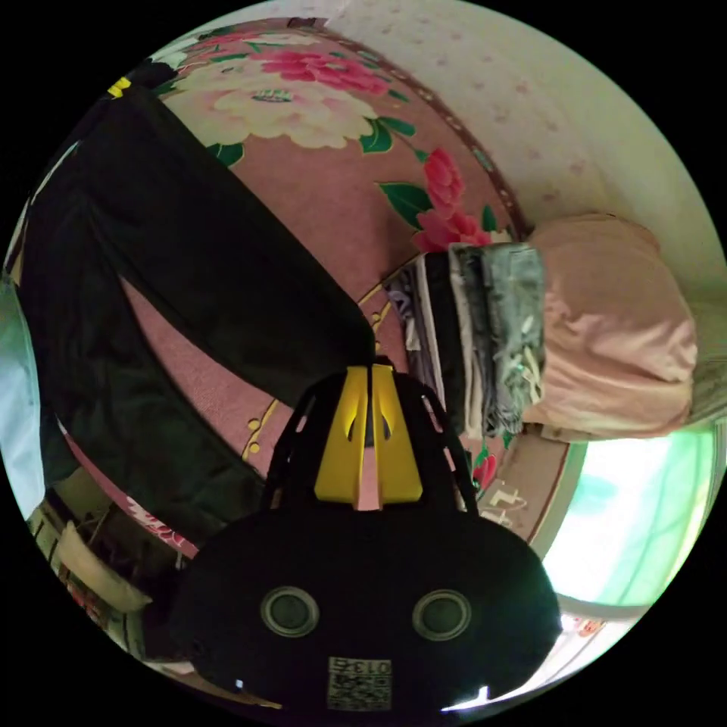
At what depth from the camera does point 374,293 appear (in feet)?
1.241

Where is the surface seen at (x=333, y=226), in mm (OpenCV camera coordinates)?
(-57, -254, 327)

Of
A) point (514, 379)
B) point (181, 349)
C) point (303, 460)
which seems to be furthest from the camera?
point (514, 379)

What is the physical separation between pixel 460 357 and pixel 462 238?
0.407m

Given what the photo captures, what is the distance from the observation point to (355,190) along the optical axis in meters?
0.336

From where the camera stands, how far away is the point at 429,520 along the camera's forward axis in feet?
0.153

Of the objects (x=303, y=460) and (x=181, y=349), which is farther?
(x=181, y=349)

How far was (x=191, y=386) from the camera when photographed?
0.695ft

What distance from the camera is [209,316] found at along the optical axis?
20.8cm

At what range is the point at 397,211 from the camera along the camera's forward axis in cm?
39.5

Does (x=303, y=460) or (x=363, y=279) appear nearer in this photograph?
(x=303, y=460)

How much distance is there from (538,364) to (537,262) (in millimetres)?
220

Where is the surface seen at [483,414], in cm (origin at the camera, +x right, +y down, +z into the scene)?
(23.2, 8.9, 37.6)

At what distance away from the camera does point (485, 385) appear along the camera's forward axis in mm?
344

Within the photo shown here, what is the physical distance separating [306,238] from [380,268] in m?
0.150

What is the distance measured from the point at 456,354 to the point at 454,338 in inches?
1.12

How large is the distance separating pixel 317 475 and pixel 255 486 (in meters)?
0.262

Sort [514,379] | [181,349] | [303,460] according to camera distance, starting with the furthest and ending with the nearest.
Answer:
1. [514,379]
2. [181,349]
3. [303,460]

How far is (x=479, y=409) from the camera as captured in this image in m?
0.369

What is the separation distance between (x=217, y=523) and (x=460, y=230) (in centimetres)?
84.5

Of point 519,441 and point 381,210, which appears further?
point 519,441

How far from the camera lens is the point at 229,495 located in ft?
0.744

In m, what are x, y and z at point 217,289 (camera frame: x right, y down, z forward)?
(-0.171, -0.092, 0.202)
